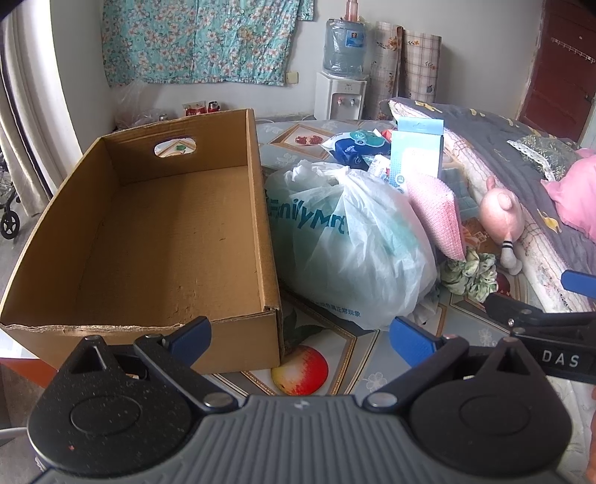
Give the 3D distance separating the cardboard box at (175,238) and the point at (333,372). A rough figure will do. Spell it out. twenty-eight centimetres
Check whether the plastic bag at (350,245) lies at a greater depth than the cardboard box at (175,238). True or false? false
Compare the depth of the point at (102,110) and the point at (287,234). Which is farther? the point at (102,110)
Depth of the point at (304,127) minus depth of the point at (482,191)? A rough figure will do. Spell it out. eighteen centimetres
